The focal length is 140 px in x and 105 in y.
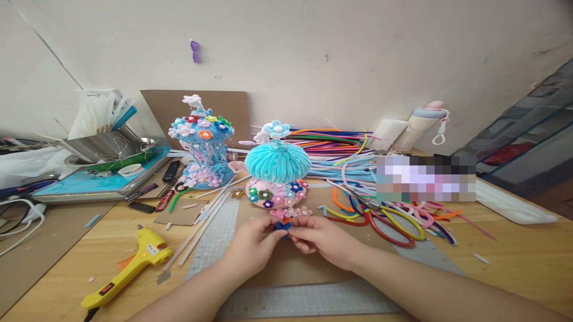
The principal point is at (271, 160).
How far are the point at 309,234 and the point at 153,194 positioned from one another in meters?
0.42

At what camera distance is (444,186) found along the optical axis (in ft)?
1.16

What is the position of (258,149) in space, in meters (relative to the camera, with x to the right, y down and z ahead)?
(-0.022, -0.024, 0.235)

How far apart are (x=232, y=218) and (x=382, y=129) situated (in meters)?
0.64

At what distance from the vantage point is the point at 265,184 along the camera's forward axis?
0.37 metres

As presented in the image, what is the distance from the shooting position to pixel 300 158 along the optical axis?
218mm

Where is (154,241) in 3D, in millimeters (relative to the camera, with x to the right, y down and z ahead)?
(-227, 209, 275)

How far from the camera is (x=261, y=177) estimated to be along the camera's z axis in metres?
0.21

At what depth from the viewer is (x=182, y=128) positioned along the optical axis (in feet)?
0.95

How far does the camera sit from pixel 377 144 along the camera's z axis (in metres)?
0.52

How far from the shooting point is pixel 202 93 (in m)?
0.57

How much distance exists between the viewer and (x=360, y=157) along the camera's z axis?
457 millimetres

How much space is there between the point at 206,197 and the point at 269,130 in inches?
12.87

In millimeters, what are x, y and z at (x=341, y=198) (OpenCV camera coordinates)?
(177, 129, 362)

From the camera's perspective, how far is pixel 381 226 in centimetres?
30.0

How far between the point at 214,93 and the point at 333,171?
0.58 meters

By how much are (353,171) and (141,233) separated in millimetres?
545
